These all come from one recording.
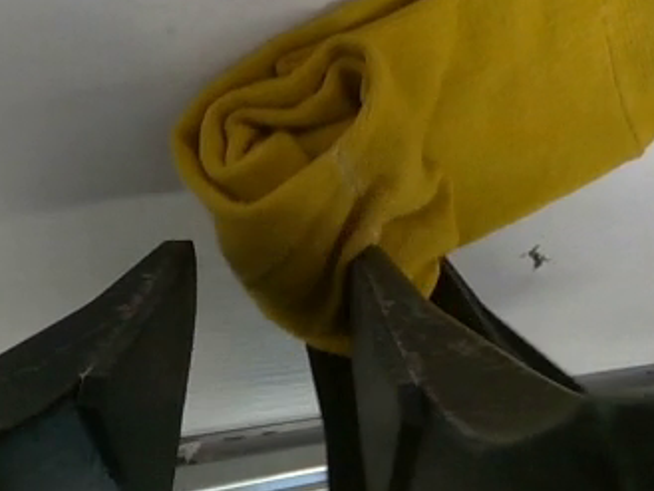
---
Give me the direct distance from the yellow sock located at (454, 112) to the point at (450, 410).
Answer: ~3.8 inches
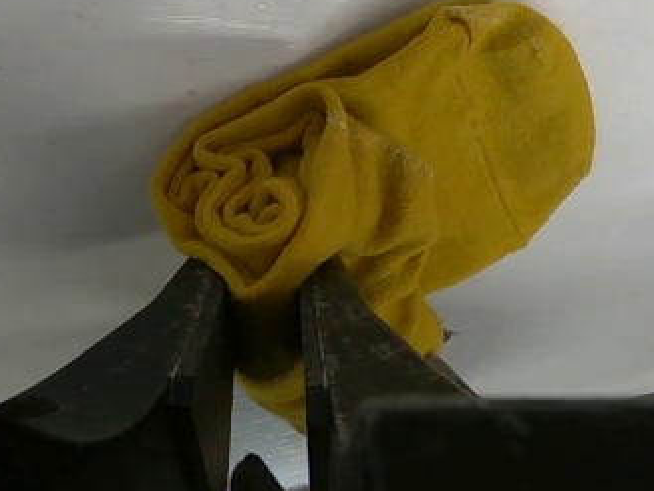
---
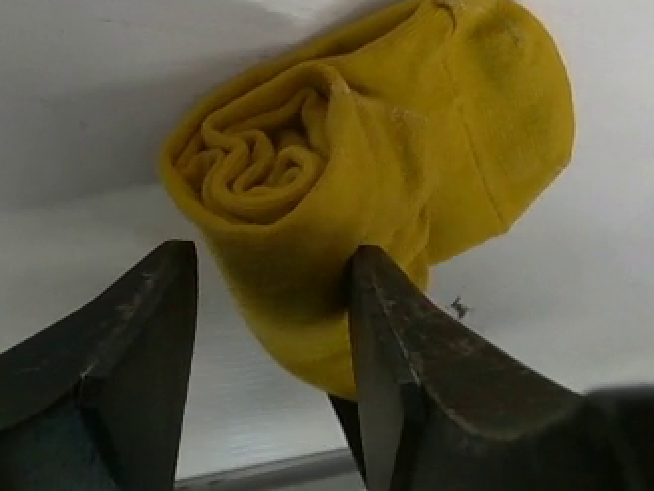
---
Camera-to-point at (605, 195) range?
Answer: ~9.5 inches
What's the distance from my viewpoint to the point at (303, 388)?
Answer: ~9.7 inches
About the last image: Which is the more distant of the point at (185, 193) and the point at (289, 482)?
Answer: The point at (289, 482)
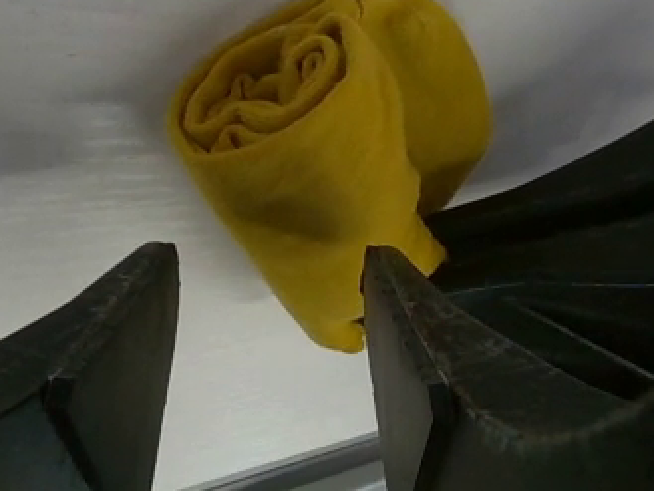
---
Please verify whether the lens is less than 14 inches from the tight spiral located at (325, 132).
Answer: Yep
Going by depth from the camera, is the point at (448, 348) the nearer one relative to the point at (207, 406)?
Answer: Yep
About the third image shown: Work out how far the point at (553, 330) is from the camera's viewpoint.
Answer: ~11.5 inches
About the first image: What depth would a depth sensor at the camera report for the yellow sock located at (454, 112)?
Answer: ~6.2 inches
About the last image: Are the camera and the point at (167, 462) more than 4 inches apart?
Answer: Yep
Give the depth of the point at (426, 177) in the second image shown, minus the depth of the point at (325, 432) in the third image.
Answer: -5.0 inches
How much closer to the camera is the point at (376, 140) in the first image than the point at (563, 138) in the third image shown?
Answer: 1.7 inches
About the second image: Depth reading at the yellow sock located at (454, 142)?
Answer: ~6.1 inches
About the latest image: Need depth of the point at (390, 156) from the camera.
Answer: ~6.4 inches
